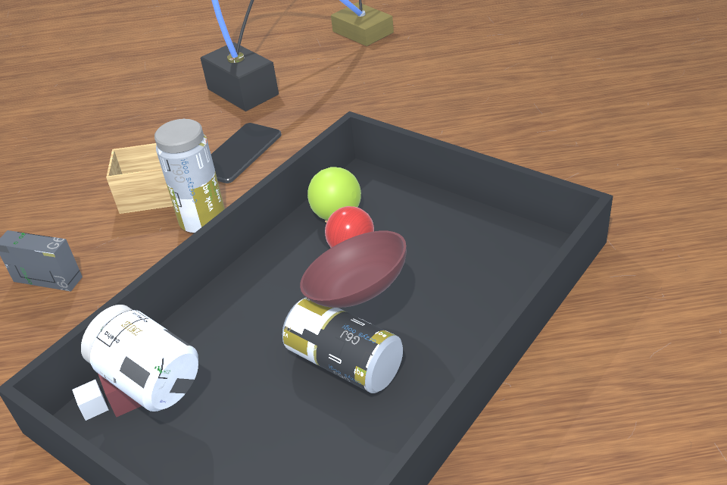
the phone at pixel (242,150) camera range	124.0 centimetres
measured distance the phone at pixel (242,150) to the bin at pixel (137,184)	18.0 centimetres
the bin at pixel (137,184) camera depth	113.1 centimetres
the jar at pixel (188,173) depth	103.8 centimetres
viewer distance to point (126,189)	113.5 centimetres
